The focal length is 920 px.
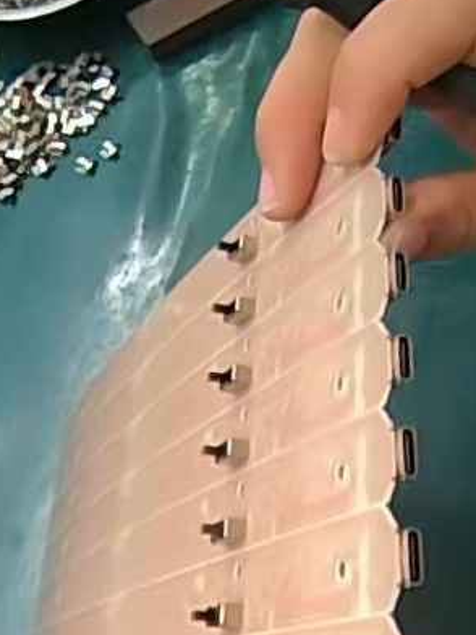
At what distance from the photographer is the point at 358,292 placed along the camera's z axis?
7.13 inches

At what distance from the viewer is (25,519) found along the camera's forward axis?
1.413 ft

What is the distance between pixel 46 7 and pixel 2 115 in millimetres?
65

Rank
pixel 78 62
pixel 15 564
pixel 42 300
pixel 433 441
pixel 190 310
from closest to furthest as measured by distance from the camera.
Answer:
pixel 190 310 → pixel 433 441 → pixel 15 564 → pixel 42 300 → pixel 78 62

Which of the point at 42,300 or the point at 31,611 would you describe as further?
the point at 42,300

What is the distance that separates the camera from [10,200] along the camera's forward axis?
0.503 meters

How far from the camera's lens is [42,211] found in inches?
19.56

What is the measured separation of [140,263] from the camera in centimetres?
47.1

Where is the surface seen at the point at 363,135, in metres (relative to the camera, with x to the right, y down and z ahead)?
(0.025, -0.037, 0.182)

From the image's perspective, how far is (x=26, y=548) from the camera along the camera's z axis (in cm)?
42.6

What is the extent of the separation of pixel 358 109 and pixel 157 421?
129 millimetres

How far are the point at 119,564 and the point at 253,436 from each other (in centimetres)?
9.1

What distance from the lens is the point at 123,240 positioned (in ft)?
1.566

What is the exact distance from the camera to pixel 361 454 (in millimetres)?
169

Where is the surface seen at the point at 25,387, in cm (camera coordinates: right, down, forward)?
(-9.8, 3.1, 45.6)

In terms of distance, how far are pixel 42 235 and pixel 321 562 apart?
1.147 ft

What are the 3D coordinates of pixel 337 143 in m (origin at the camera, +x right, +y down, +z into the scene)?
(0.020, -0.036, 0.186)

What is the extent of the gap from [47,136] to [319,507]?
38.0 cm

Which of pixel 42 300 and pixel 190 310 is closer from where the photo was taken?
pixel 190 310

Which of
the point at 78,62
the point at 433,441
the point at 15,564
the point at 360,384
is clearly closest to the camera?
the point at 360,384

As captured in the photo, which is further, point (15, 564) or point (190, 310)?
point (15, 564)

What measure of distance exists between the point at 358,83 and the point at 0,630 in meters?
0.320

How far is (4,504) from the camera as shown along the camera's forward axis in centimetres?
43.5
